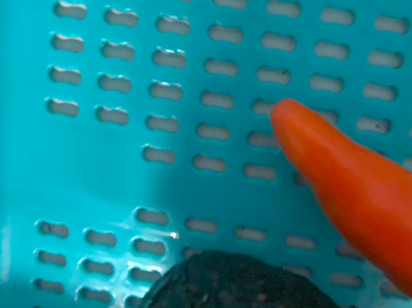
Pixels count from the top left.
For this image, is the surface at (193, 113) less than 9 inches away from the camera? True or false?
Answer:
True.
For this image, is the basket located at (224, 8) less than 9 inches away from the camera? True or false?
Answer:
True.
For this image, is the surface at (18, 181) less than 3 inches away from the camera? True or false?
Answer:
False.
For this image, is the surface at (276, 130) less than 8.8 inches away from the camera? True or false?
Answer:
True.
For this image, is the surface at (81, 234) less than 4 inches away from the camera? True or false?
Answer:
False.
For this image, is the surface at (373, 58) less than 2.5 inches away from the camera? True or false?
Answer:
False.
